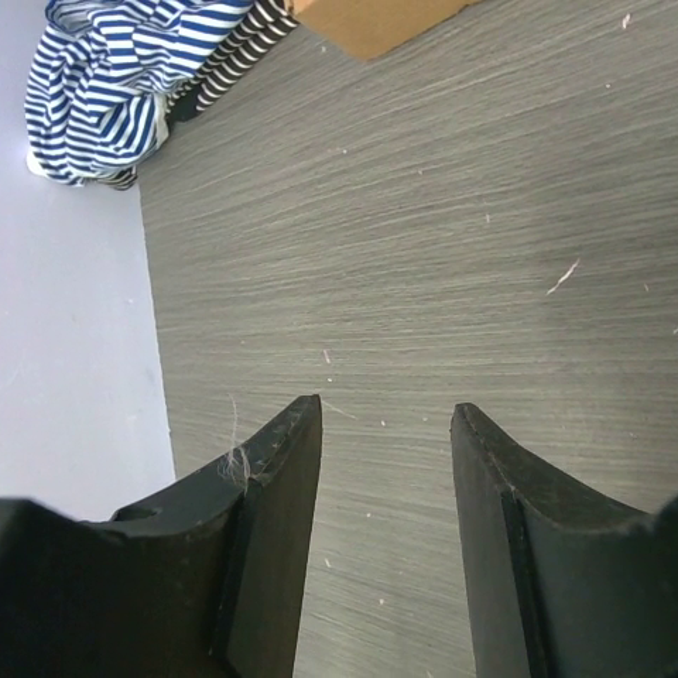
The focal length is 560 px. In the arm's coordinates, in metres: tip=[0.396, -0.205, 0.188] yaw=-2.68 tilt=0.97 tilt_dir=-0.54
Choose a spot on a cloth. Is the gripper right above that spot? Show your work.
Cloth: pixel (120, 64)
Going straight down, the gripper lands at: (589, 347)
Offset right in the picture ≈ -0.309 m
Offset up in the picture ≈ 0.182 m
Picture right, in the arm's axes = (cos(yaw), sin(yaw)) = (cos(-2.68), sin(-2.68)) = (-0.895, -0.445)
Picture up, in the arm's axes = (-sin(yaw), cos(yaw)) = (0.445, -0.895)
Move = offset right × picture right + offset up × picture up = -0.309 × (-0.895, -0.445) + 0.182 × (0.445, -0.895) = (0.358, -0.025) m
Target = tip + move = (0.396, -0.205) + (0.358, -0.025) = (0.754, -0.230) m
Distance to move = √(0.358² + (-0.025)²) = 0.359 m
Lined up (within 0.02 m)? 0.359 ≥ 0.02, so no
